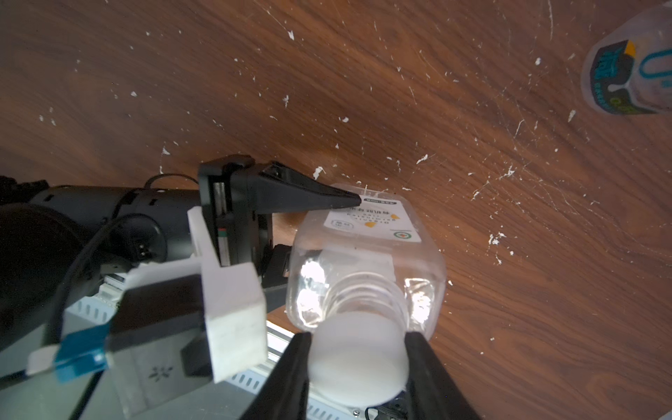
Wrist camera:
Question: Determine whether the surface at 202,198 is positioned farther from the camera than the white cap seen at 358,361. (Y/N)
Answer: Y

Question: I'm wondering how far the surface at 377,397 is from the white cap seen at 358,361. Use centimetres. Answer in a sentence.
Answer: Measured point to point, the white cap seen at 358,361 and the surface at 377,397 are 1.4 centimetres apart.

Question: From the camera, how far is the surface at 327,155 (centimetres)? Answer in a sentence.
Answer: In this image, the depth of the surface at 327,155 is roughly 24.0 centimetres.

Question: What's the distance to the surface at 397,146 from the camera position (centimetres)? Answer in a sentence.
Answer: The camera sees the surface at 397,146 at a depth of 23.8 centimetres.

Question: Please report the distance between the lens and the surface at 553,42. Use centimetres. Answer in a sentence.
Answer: Relative to the camera, the surface at 553,42 sits at a depth of 21.1 centimetres.

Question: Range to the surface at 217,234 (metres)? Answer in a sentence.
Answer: From where the picture was taken, the surface at 217,234 is about 0.145 metres away.

